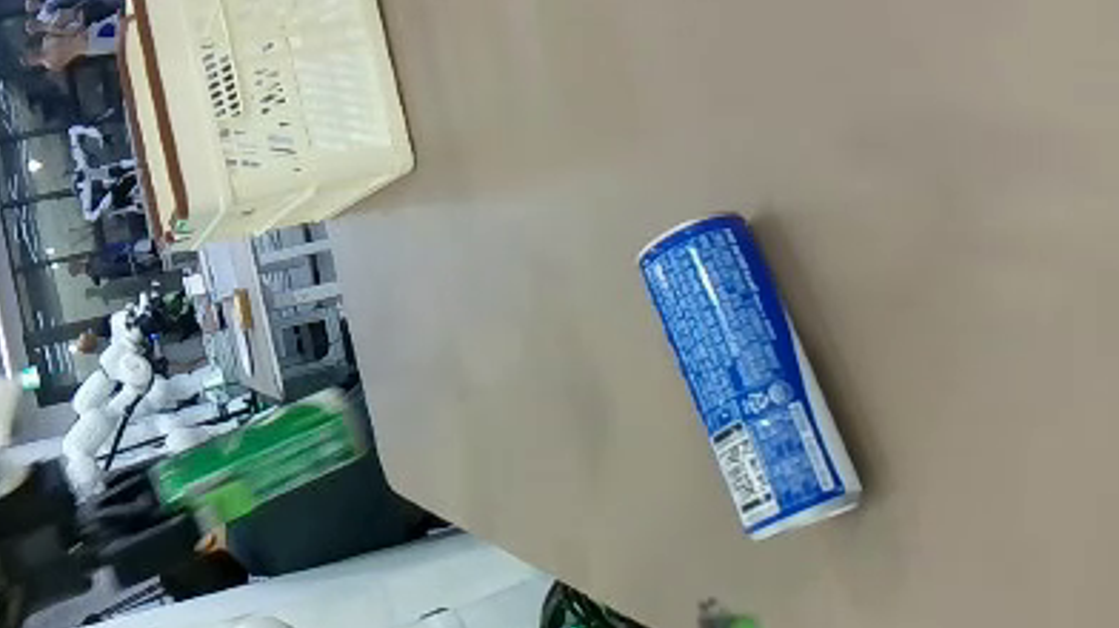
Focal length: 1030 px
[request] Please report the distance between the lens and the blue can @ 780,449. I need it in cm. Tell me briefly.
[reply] Relative to the camera, the blue can @ 780,449 sits at a depth of 39.2 centimeters.
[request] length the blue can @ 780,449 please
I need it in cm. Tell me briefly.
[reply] Physically, the blue can @ 780,449 is about 13.1 centimeters in length.
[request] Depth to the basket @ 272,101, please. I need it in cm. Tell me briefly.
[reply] In this image, the depth of the basket @ 272,101 is roughly 81.8 centimeters.
